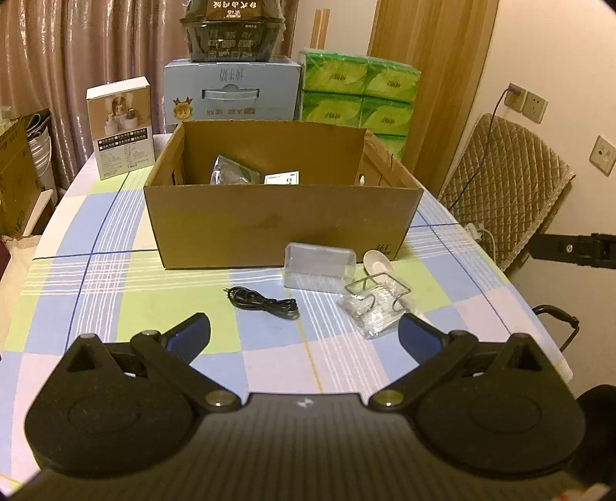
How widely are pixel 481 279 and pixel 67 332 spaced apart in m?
0.62

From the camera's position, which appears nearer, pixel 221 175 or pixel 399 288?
pixel 399 288

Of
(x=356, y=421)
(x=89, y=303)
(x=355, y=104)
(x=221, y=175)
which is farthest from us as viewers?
(x=355, y=104)

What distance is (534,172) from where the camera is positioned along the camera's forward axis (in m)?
0.65

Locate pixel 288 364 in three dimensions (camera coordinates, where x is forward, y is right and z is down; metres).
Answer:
(0.282, -0.017, 0.124)

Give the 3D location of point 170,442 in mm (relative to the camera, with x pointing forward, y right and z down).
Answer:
(42, -27, 39)

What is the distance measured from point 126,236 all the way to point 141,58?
1.23 meters

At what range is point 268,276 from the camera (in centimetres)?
37.3

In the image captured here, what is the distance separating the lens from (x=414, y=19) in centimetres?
61.3

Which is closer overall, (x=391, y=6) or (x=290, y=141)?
(x=290, y=141)

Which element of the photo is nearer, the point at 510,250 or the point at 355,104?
the point at 355,104

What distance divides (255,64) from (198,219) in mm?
357

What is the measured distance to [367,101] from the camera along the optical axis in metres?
0.55

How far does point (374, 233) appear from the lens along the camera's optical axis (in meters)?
0.38

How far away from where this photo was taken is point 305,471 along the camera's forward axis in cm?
3.9

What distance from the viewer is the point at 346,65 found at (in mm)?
495

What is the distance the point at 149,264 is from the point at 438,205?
22.19 inches

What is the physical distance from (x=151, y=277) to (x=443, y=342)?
1.167 feet

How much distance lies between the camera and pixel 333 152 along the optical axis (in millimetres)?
509

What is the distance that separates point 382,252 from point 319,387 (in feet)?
0.71

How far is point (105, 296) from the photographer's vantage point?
0.30m

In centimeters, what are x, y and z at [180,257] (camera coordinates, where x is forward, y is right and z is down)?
(34.5, -16.0, 1.5)

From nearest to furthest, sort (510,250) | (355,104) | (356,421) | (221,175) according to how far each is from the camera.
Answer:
(356,421), (221,175), (355,104), (510,250)
